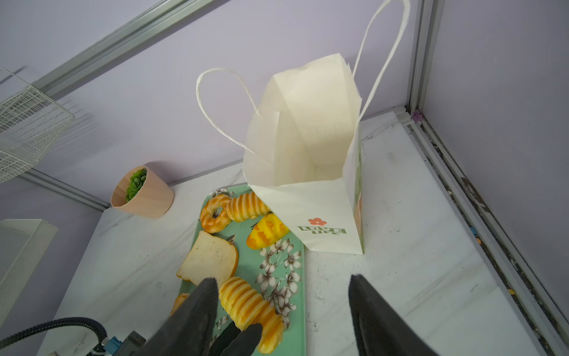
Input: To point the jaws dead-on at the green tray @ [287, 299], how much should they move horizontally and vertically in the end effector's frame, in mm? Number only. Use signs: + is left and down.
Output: [-16, 298]
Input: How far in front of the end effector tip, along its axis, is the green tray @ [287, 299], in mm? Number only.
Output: 183
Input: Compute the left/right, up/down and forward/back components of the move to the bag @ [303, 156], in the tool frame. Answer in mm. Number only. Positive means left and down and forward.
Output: [-56, 88, 363]
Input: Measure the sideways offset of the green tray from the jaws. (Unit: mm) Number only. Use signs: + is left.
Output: -16
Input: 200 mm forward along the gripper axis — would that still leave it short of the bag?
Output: Yes.
